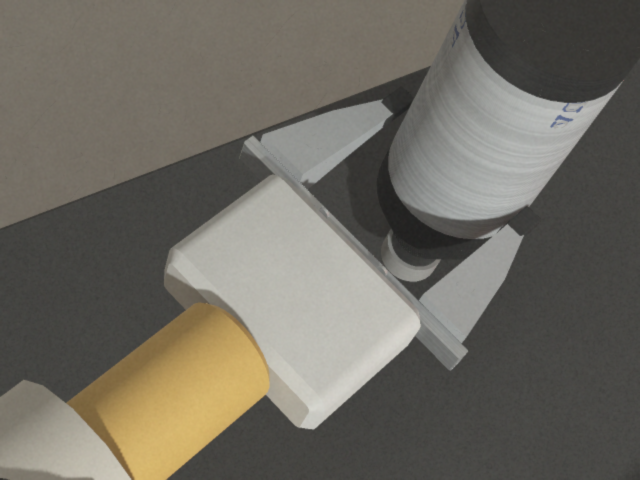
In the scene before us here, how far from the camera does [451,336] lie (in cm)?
50.2

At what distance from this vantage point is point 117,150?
150.6 centimetres

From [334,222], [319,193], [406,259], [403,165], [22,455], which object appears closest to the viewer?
[22,455]

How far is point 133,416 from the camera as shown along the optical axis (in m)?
0.440

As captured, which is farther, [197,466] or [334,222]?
[197,466]

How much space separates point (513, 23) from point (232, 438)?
0.290 m

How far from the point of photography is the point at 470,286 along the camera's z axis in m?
0.513

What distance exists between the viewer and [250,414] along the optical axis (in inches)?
25.72

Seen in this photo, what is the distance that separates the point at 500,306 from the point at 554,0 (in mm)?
231

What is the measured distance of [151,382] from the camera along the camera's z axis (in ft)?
1.468

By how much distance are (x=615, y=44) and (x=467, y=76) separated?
0.185 feet

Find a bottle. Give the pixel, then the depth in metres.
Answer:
[497,120], 0.482 metres

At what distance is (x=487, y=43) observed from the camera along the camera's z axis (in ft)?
1.512

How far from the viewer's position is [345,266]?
49.6 centimetres

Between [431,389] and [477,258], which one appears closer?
[477,258]

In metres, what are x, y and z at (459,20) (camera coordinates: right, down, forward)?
(0.054, -0.085, 0.482)

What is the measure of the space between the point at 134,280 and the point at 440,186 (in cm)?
21.5

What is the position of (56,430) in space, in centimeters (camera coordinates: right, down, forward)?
(-8.8, 6.4, 41.6)
